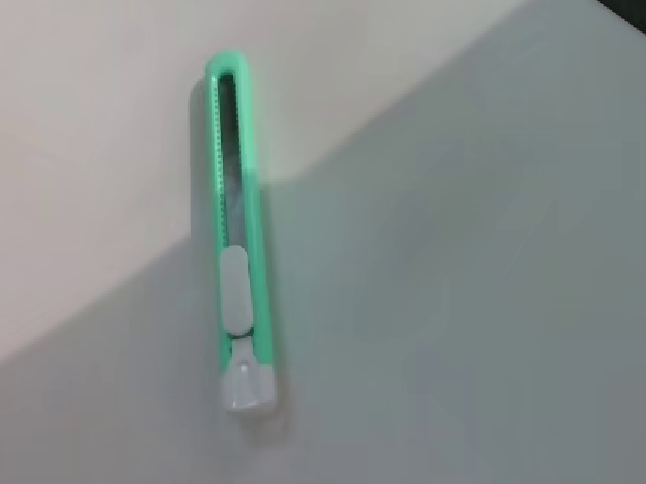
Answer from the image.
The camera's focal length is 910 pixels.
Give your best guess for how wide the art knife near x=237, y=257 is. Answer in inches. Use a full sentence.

The art knife near x=237, y=257 has a width of 0.6 in.

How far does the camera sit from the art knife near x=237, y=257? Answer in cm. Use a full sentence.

The art knife near x=237, y=257 sits 27.3 cm from the camera.

